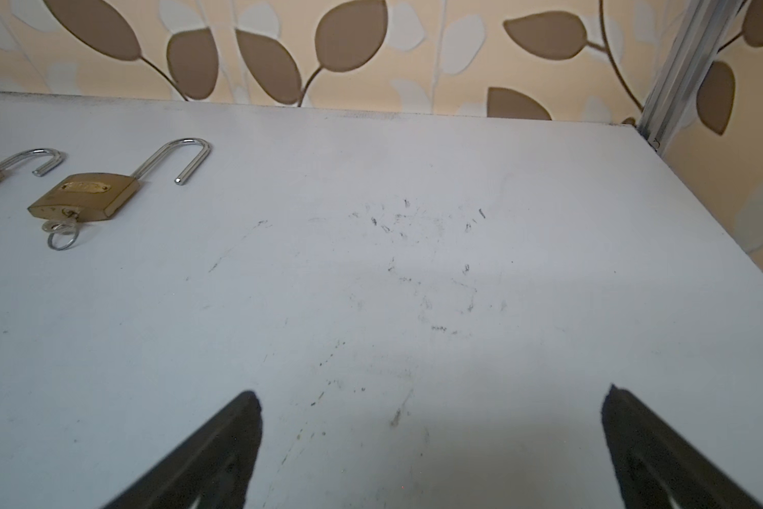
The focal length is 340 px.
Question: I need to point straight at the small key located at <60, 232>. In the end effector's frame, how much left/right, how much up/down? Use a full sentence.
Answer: To line the gripper up with the small key located at <60, 232> in its own frame, it should move 29.2 cm left and 4.7 cm down.

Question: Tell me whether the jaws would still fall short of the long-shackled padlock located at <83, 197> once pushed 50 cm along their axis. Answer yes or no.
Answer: no

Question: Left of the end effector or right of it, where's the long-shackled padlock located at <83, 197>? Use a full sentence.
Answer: To bring the tool in line with the long-shackled padlock located at <83, 197>, nudge it left.

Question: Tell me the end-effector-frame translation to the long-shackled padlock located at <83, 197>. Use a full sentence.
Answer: The fingertips will meet the long-shackled padlock located at <83, 197> after a gripper-frame move of 28.8 cm left, 3.0 cm down and 20.2 cm forward.

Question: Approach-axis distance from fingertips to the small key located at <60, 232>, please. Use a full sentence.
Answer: The forward offset of the small key located at <60, 232> from the gripper's fingertips along the approach axis is 17.8 cm.

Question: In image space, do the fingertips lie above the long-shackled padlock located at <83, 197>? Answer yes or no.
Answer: No.

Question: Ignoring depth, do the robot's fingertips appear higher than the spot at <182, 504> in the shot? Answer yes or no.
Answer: Yes.

